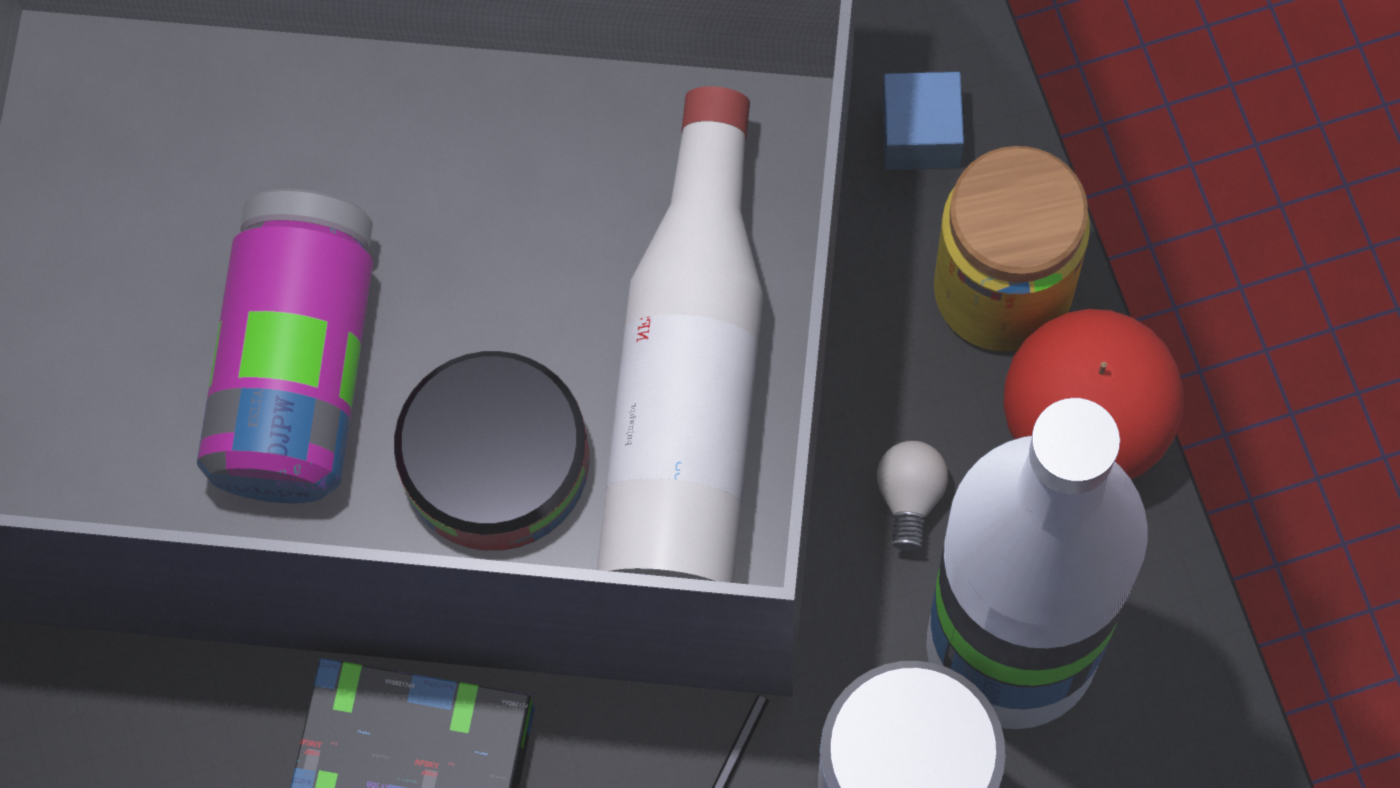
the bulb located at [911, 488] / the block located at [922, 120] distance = 0.17 metres
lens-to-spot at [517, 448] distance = 1.34 metres
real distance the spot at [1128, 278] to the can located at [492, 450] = 0.90 metres
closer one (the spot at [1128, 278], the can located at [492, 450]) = the can located at [492, 450]
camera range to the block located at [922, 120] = 1.39 metres
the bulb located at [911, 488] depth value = 1.34 metres
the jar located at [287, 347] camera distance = 1.32 metres
